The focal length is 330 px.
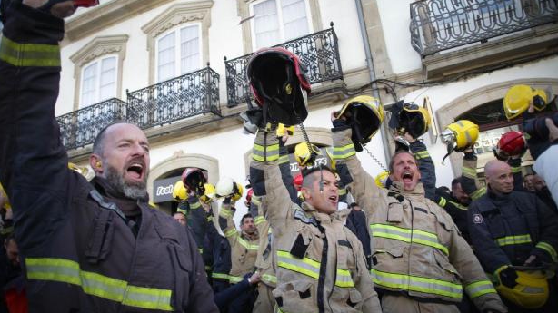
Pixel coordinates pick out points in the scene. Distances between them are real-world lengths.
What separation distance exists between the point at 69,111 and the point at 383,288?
40.2 ft

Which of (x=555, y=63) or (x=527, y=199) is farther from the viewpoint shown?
(x=555, y=63)

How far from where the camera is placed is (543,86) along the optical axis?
6426 mm

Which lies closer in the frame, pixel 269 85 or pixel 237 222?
pixel 269 85

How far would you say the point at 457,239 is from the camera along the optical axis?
9.53ft

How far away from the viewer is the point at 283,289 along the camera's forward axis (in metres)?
2.25

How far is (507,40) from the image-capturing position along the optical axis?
21.6 ft

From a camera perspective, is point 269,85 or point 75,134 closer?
point 269,85

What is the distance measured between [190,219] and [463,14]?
7.08m

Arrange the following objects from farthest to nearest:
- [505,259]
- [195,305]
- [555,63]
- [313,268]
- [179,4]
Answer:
[179,4] > [555,63] > [505,259] > [313,268] > [195,305]

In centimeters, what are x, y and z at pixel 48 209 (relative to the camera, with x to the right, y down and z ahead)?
(-87, 20, 127)

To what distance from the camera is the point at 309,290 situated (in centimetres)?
223

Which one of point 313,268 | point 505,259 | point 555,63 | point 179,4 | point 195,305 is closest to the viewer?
point 195,305

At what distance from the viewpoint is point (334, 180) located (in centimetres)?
277

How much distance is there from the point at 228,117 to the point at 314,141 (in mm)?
2383

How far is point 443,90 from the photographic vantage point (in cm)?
714

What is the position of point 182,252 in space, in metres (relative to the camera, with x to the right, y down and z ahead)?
(-0.50, 0.49, 1.71)

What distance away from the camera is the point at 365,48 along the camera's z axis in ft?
25.7

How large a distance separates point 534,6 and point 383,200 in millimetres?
6568

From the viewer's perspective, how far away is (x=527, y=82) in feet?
21.3

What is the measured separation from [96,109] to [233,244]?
28.4 ft

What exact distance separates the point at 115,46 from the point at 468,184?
11336mm

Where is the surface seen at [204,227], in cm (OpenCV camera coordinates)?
(-107, 103, 484)
